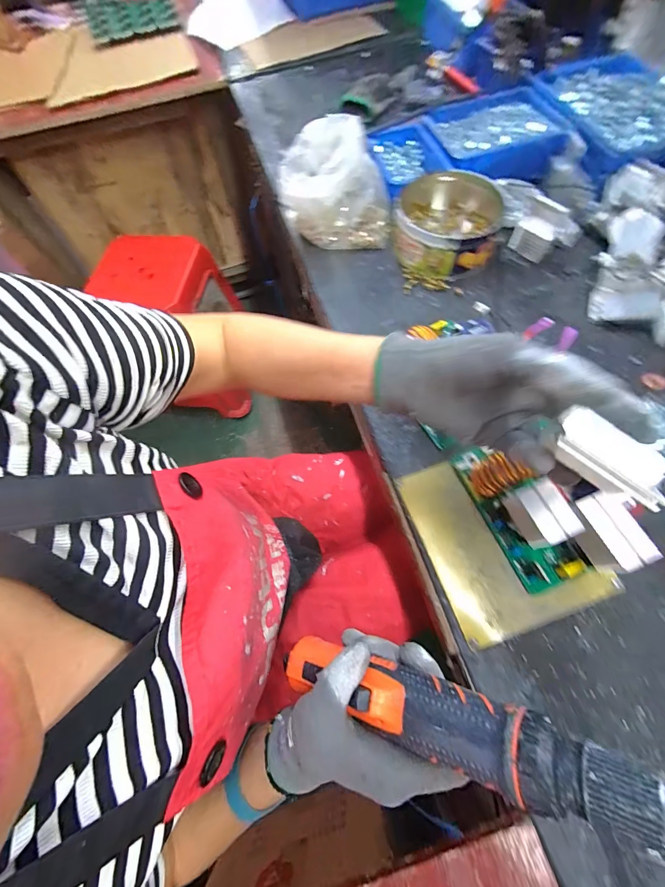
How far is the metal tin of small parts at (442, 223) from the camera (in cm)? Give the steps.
Edges: (445, 170), (445, 289)
Physical size ≈ 17.3 cm
Size in pixels = 289 − 170 = 119 px
Focal length ≈ 340 px
Distance = focal length × physical size / size in pixels = 340 × 17.3 / 119 = 49.4 cm
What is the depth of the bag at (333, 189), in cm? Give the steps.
Edges: (335, 113), (335, 250)
Physical size ≈ 21.0 cm
Size in pixels = 250 − 113 = 137 px
Distance = focal length × physical size / size in pixels = 340 × 21.0 / 137 = 52.1 cm
